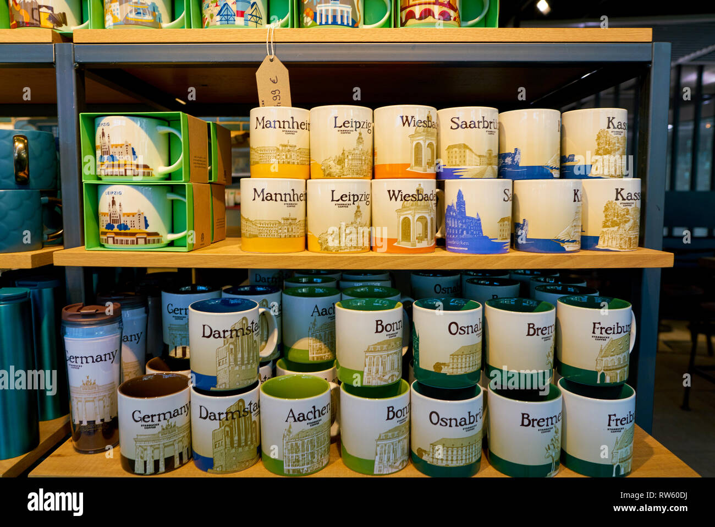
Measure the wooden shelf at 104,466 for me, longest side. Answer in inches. 31.3 in
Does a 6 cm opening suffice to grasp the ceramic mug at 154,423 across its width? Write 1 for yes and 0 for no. 0
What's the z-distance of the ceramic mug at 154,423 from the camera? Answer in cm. 71.0 cm
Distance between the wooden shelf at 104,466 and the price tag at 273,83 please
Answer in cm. 51.1 cm
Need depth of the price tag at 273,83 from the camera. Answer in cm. 76.2 cm
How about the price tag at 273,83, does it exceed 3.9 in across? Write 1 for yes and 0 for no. 0
